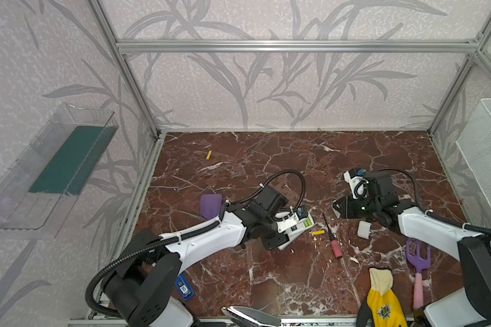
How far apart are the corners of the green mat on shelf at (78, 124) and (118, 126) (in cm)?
11.9
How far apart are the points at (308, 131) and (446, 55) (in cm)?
57.6
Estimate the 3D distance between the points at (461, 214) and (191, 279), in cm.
91.6
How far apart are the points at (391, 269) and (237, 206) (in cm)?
53.1
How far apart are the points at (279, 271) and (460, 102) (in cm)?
91.7
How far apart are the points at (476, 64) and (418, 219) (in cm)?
68.1
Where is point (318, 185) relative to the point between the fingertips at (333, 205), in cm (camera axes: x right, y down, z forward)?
-3.2, -4.8, 14.6
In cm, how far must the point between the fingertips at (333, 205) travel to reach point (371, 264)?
20.9
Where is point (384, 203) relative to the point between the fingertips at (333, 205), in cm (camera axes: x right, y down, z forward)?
9.2, -3.6, -19.3
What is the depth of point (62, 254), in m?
0.771
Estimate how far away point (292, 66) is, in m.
1.063
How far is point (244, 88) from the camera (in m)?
1.128
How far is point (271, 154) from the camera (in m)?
1.169
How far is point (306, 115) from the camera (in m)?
1.237
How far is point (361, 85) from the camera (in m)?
1.126
